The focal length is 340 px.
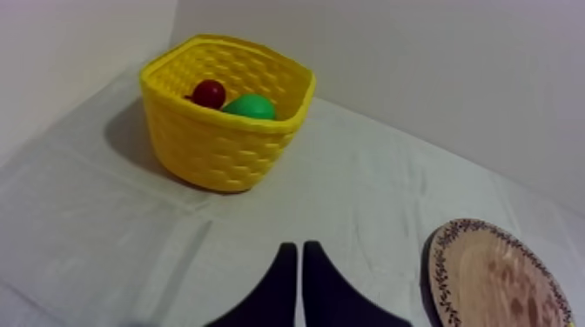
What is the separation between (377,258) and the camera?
36.0cm

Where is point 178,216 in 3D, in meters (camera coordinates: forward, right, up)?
(0.334, -0.119, -0.052)

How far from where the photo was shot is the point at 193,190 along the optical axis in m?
0.371

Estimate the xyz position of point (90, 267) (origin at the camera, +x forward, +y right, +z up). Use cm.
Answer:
(25.4, -18.1, -9.1)

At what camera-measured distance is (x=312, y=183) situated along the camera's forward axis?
0.439 m

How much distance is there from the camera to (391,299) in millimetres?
319

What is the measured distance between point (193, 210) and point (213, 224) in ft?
0.093

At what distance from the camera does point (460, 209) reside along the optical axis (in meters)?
0.478

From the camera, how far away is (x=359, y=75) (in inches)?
24.06

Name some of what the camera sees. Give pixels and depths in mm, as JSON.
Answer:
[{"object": "small red fruit", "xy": [210, 94], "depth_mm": 426}, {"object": "green fruit", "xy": [251, 107], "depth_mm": 411}]

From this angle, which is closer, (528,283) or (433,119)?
(528,283)

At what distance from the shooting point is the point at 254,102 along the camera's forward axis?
1.370 ft

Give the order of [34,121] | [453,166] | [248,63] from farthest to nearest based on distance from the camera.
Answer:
[453,166], [248,63], [34,121]

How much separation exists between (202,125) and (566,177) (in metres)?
0.804

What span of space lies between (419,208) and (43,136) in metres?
0.528

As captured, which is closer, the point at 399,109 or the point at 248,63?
the point at 248,63

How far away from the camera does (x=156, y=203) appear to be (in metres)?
0.338

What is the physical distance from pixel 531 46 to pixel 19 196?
0.826m
